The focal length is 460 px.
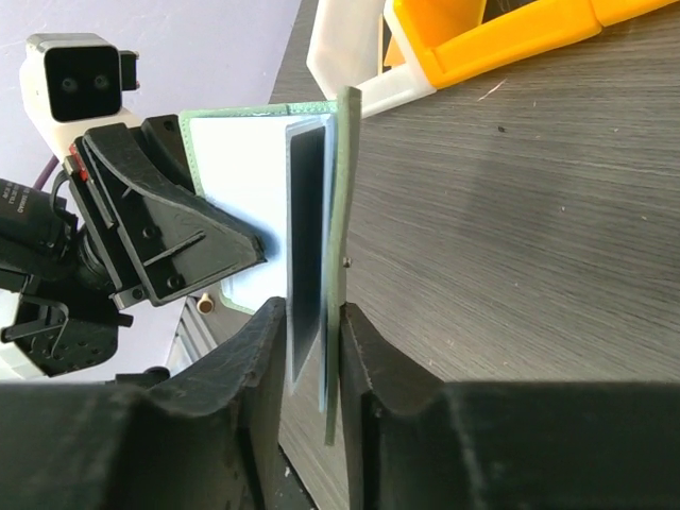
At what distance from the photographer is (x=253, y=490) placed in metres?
0.089

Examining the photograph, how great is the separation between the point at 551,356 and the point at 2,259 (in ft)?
1.102

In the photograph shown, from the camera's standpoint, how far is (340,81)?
0.429 m

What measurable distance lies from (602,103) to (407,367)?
25.2 centimetres

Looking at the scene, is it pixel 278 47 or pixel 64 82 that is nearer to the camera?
pixel 64 82

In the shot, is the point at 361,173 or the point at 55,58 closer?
the point at 55,58

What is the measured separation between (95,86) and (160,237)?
95 millimetres

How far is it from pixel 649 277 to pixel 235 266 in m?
0.204

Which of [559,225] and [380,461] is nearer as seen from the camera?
[380,461]

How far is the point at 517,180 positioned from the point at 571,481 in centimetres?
30.0

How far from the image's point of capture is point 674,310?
0.221m

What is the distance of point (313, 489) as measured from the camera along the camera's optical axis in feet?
1.350

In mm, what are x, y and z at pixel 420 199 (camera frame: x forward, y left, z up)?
(377, -65, 45)

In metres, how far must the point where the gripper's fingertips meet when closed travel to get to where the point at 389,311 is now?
0.238

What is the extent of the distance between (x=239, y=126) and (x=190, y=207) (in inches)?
1.96

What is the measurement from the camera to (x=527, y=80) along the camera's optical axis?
31.6 centimetres

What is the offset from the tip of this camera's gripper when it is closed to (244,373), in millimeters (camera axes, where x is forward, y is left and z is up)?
(-64, 8, -5)

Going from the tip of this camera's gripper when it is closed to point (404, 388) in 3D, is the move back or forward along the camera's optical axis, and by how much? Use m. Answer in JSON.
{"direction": "back", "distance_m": 0.072}

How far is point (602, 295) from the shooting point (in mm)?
249

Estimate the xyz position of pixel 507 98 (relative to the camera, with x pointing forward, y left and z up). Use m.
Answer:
(0.326, -0.117, 0.110)

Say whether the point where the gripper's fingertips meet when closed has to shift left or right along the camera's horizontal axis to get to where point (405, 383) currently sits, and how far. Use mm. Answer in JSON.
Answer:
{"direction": "right", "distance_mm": 21}

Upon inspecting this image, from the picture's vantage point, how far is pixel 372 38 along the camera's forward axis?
445 millimetres

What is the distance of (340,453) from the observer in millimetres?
393

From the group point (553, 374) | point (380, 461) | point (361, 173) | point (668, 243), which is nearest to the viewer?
point (380, 461)

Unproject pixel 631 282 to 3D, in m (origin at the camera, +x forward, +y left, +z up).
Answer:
(0.239, -0.148, -0.014)

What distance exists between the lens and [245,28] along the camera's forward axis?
710mm

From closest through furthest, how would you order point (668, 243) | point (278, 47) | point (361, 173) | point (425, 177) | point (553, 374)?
point (668, 243), point (553, 374), point (425, 177), point (361, 173), point (278, 47)
